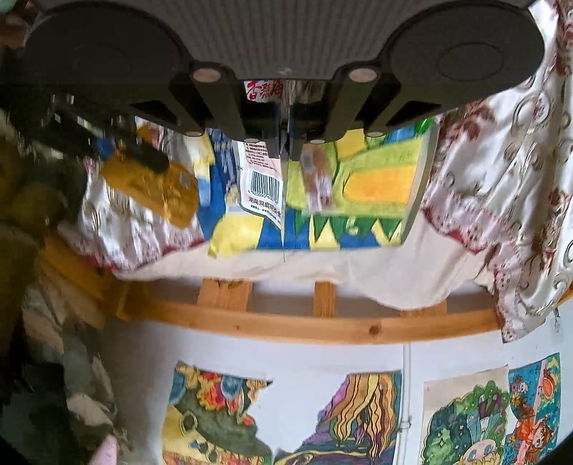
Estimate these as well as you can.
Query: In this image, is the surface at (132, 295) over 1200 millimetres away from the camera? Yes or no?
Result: no
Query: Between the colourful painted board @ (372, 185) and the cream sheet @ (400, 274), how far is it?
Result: Best guess: 193 millimetres.
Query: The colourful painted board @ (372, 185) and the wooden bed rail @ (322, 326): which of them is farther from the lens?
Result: The wooden bed rail.
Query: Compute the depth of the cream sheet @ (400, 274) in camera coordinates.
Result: Somewhere near 468 millimetres.
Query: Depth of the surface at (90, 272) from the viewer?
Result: Maybe 502 millimetres.
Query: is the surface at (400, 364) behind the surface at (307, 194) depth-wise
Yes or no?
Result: yes
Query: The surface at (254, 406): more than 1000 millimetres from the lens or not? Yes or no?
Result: no
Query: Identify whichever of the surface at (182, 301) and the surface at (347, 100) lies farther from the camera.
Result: The surface at (182, 301) is the farther one.
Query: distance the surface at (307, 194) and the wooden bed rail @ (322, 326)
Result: Just about 289 millimetres.
